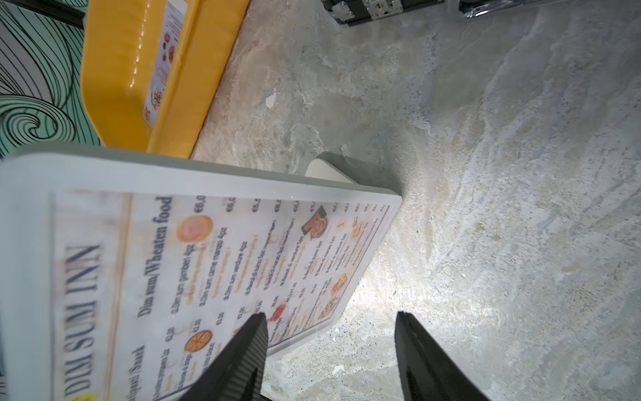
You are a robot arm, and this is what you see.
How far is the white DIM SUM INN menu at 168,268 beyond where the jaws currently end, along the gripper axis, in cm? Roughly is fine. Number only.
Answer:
1
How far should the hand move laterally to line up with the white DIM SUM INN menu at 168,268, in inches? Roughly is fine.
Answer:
left by 3
